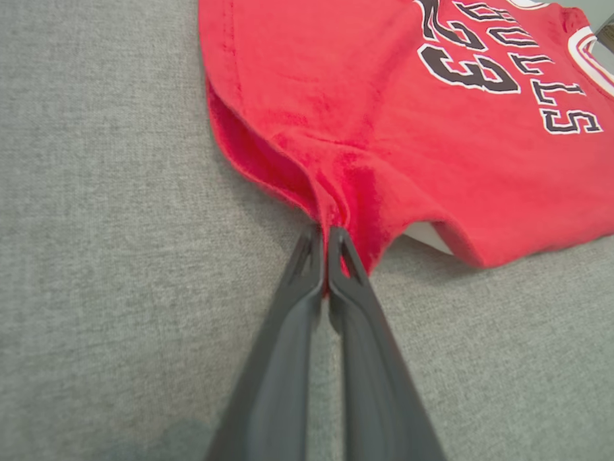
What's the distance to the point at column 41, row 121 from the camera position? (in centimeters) Roughly 10.3cm.
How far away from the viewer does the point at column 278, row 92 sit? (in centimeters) Around 14.2cm.
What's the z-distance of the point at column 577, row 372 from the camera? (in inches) It's roughly 5.1in from the lens.
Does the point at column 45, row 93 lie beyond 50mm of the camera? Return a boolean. True
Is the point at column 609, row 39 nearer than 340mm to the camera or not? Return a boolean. False
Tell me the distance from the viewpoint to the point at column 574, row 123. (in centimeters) The depth is 21.0cm.
